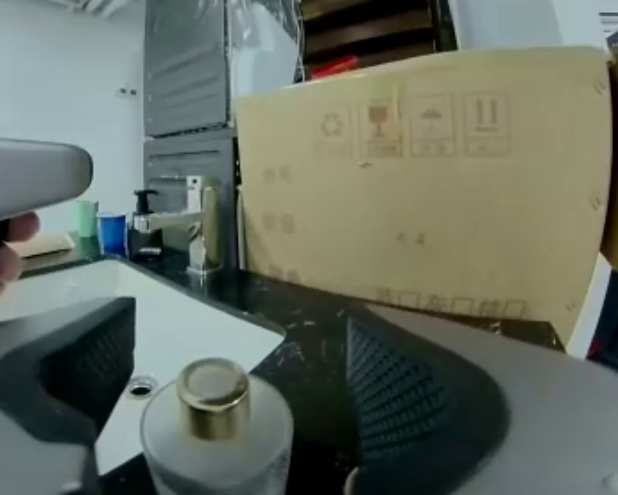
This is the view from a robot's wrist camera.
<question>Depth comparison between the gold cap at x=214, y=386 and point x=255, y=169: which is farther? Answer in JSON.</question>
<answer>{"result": "point x=255, y=169"}</answer>
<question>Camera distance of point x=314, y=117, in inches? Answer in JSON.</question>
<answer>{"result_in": 13.2}</answer>
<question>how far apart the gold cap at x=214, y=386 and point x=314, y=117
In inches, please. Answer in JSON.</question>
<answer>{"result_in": 12.9}</answer>
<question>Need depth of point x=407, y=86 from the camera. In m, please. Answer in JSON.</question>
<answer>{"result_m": 0.276}</answer>
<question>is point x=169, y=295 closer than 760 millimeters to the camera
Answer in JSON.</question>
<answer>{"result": true}</answer>
